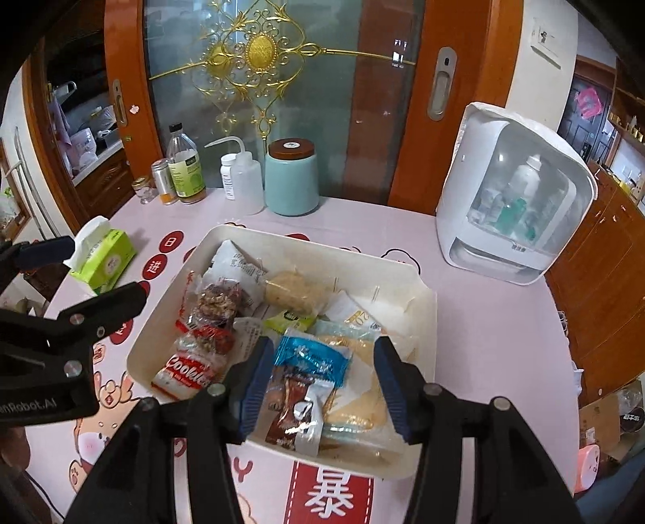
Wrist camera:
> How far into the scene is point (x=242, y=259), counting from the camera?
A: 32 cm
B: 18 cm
A
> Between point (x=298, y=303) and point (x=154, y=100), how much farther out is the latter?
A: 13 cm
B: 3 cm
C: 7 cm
C
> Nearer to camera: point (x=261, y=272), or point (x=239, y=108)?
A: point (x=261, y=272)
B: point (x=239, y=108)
A
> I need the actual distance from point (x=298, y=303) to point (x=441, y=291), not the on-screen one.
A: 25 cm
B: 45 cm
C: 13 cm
A
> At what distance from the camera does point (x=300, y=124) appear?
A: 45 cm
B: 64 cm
A
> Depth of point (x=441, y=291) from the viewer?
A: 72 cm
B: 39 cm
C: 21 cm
B
